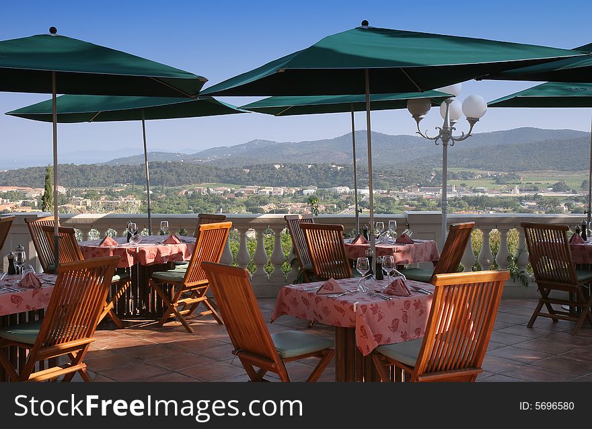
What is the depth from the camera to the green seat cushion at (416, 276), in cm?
712.5
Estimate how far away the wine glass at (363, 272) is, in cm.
441.8
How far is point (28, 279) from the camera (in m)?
4.52
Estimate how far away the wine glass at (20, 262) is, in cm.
499.6
